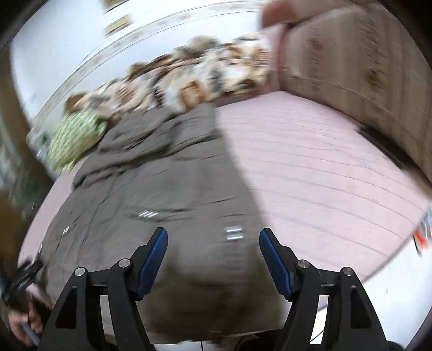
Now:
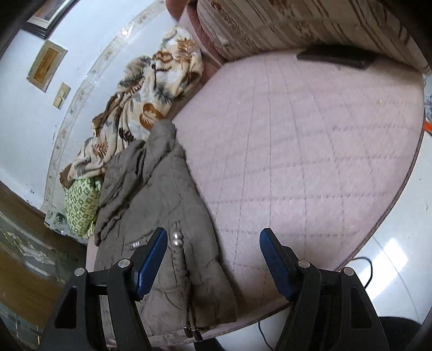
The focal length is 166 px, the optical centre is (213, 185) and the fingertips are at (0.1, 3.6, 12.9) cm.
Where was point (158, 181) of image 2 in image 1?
[192, 160]
